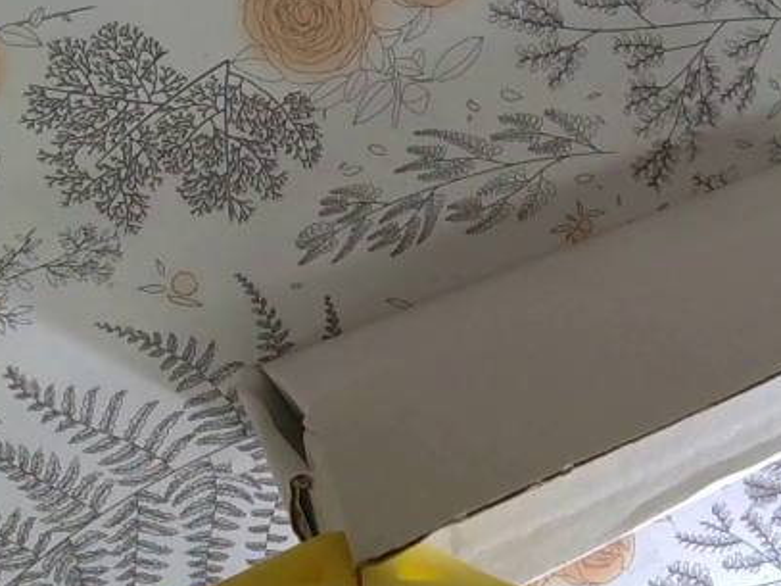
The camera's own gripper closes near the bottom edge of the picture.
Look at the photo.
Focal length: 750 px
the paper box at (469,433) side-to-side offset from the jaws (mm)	right: 14
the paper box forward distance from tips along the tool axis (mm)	15
